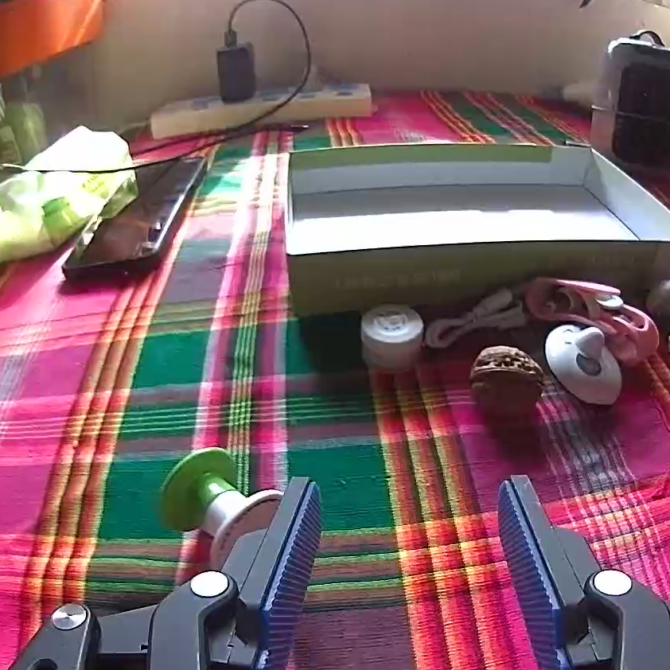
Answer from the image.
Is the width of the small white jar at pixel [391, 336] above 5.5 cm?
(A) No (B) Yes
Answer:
(A) No
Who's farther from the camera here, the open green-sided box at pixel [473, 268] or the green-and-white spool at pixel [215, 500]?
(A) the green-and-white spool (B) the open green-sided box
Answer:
(B) the open green-sided box
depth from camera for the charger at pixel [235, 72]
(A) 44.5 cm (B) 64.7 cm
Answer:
(A) 44.5 cm
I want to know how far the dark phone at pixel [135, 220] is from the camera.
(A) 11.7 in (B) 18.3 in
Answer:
(A) 11.7 in
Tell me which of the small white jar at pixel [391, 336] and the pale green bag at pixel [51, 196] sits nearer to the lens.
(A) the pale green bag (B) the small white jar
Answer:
(B) the small white jar
